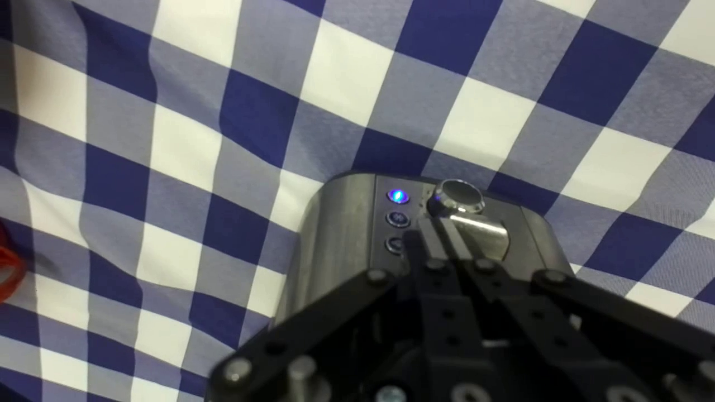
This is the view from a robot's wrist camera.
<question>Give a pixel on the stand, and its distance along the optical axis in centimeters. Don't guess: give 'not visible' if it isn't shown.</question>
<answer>not visible</answer>
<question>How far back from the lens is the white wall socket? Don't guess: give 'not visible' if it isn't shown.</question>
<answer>not visible</answer>
